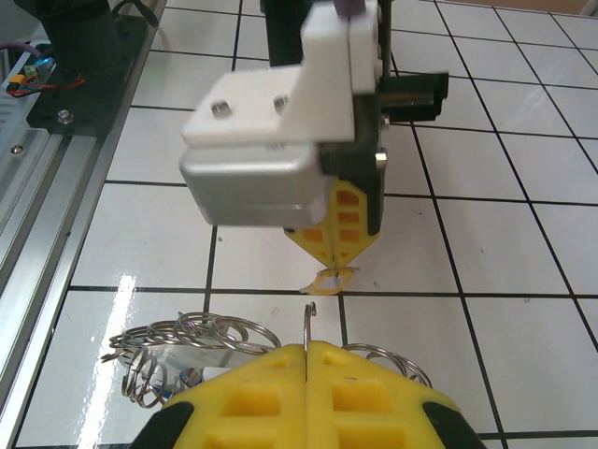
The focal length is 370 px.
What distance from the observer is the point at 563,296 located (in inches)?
12.03

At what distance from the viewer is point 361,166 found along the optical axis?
10.3 cm

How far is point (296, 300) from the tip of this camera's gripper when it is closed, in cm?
18.5

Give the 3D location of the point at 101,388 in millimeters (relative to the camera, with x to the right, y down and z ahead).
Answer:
(-124, 101, 230)

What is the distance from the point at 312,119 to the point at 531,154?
399 mm

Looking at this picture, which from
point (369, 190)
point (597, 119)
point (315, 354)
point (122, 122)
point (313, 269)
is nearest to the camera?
point (315, 354)

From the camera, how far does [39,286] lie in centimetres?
26.0

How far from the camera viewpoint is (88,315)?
0.253 metres

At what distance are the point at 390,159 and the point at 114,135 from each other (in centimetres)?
26.8

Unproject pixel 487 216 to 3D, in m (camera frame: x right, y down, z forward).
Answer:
(0.177, -0.011, 0.345)

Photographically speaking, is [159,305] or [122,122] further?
[122,122]

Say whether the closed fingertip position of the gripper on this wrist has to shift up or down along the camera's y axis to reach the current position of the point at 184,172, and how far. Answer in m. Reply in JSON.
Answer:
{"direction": "up", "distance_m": 0.050}

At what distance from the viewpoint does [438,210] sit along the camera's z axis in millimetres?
342

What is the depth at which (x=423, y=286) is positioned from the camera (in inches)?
11.64

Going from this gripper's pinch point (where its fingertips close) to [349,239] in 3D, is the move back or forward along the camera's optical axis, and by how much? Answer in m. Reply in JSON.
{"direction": "forward", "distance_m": 0.099}

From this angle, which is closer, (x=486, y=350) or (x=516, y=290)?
(x=486, y=350)

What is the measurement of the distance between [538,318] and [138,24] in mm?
516

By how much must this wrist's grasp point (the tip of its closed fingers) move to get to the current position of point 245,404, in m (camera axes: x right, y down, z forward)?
(-0.013, 0.000, -0.021)

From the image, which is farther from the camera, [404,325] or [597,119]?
[597,119]

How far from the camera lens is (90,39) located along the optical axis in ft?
1.131

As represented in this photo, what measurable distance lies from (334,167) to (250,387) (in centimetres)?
6.0

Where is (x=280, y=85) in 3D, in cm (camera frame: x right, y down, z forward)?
(-0.5, -4.4, 11.3)

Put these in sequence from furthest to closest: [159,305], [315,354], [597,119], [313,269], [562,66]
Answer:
[562,66] > [597,119] > [313,269] > [159,305] > [315,354]

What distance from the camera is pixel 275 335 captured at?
0.259 meters

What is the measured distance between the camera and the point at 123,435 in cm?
21.7

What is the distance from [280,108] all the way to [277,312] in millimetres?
192

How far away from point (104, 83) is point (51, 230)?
0.170m
